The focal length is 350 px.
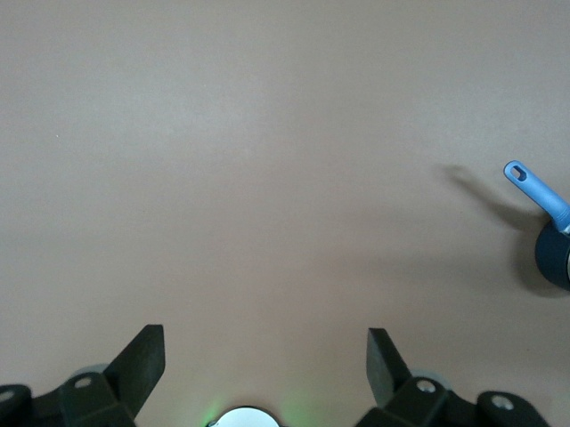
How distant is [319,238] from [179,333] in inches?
13.46

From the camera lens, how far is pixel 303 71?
1.990 feet

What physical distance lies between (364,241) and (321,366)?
27.5 cm

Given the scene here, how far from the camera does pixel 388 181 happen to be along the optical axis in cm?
63.5

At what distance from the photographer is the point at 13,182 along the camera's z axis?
0.65 meters

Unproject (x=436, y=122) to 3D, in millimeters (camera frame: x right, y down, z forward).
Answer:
(267, -171, 616)

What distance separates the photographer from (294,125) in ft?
2.04

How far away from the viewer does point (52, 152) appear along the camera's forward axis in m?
0.64

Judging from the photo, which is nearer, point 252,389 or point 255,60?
point 255,60

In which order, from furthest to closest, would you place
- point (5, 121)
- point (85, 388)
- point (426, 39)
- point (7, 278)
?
point (7, 278) > point (5, 121) > point (426, 39) > point (85, 388)

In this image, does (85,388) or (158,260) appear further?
(158,260)

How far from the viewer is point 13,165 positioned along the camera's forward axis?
64.6 cm

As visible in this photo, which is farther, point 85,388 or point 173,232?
point 173,232

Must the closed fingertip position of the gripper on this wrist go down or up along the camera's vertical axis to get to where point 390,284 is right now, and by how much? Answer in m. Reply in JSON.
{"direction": "down", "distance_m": 0.067}

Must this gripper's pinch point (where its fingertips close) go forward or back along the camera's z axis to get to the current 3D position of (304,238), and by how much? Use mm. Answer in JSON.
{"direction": "forward", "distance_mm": 492}

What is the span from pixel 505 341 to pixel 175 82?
2.633 feet

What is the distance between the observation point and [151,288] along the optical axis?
2.234 ft

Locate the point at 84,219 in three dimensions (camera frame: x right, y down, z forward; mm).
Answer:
(-392, 4, 661)

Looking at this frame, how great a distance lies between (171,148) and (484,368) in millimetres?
751

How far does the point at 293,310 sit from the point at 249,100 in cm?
40.6

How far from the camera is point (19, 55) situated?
2.015 ft

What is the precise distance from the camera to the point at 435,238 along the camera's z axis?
65.1cm

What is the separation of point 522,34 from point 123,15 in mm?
693

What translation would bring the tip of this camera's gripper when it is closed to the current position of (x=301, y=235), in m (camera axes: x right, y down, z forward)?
(0.036, -0.028, 0.491)

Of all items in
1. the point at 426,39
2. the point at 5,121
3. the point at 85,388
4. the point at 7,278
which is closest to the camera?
the point at 85,388

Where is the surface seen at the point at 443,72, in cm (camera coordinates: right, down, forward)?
(27.4, -25.5, 60.1)

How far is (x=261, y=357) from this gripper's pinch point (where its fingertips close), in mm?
581
